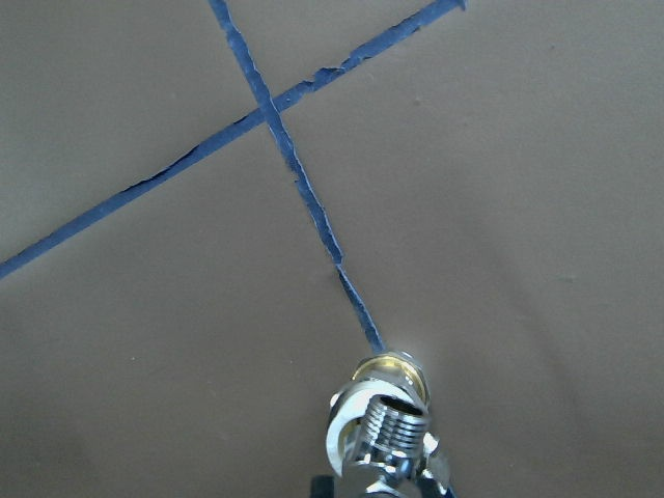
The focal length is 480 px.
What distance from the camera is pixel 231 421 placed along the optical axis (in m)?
0.30

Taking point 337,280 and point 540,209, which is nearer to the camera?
point 540,209

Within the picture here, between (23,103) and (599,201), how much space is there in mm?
380

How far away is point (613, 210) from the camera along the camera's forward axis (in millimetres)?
246

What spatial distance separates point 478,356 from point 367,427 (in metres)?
0.13

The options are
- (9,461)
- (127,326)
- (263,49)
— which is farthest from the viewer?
(9,461)

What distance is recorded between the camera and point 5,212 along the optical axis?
34.6 cm

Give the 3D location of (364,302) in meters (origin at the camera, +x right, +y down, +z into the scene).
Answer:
(0.018, 0.032, 0.278)

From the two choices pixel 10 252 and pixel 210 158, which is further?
pixel 10 252

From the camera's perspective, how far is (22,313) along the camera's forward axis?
342 mm

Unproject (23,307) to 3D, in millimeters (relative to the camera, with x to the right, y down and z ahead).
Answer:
(-221, 43, 341)

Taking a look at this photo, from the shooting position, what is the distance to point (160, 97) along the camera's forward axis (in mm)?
314

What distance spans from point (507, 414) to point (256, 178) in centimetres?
19.7

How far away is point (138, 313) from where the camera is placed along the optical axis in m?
0.32

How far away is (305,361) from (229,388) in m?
0.05

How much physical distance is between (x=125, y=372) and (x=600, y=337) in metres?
0.29

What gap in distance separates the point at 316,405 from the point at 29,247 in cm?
23.3

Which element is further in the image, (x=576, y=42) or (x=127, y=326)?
(x=127, y=326)

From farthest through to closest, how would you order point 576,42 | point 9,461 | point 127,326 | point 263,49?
1. point 9,461
2. point 127,326
3. point 263,49
4. point 576,42

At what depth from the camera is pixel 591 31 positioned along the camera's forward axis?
24.9 cm

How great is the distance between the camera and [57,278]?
1.095ft

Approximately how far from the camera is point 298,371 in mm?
288

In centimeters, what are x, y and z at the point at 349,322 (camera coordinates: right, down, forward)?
(0.9, 4.4, 28.1)
